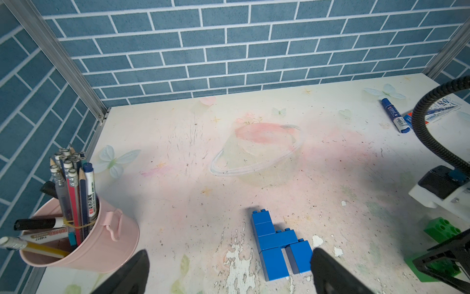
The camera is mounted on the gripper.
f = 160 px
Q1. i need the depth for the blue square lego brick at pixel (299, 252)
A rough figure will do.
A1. 26 centimetres.

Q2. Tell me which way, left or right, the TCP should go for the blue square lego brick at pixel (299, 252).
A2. Right.

